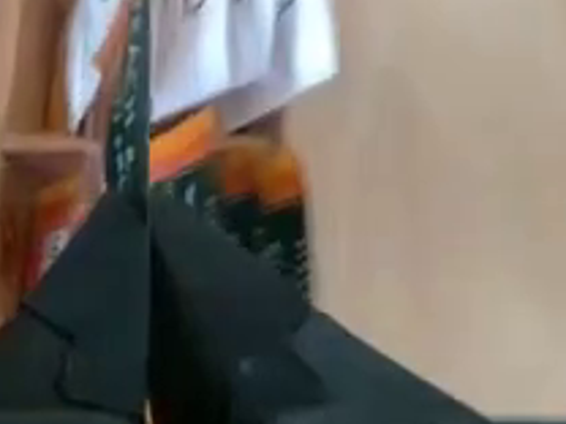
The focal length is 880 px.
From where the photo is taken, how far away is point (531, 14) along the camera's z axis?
0.946 ft

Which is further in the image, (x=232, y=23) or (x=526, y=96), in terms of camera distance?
(x=526, y=96)

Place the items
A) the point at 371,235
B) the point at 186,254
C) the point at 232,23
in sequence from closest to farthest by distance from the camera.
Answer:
the point at 186,254 → the point at 232,23 → the point at 371,235

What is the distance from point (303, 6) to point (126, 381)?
0.159 m

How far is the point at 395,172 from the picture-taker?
10.63 inches

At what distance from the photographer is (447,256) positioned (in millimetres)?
261

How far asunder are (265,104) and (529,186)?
9.2cm

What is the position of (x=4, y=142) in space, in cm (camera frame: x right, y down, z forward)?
(-7.1, -1.7, 22.0)

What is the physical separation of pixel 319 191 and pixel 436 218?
0.106 ft

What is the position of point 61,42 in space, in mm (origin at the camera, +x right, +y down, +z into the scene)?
(-63, -49, 247)

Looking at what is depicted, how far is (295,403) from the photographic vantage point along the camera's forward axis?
6.4 cm

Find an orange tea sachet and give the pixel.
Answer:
(121, 25)

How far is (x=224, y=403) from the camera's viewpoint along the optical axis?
71mm

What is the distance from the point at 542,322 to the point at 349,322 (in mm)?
48

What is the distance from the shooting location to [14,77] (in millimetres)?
231

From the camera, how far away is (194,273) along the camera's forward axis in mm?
85

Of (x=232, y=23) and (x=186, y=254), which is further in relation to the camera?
(x=232, y=23)

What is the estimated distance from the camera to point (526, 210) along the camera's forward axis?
0.872ft
